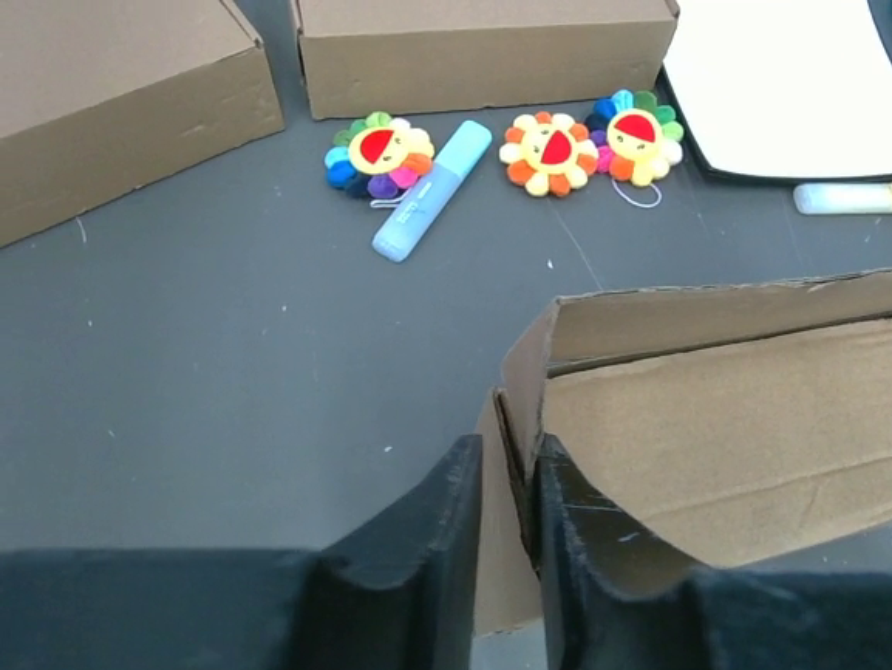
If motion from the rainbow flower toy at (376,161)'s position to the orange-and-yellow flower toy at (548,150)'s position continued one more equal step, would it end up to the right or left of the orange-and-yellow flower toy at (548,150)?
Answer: Right
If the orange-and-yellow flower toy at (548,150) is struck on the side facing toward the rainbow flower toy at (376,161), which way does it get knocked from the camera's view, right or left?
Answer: Right
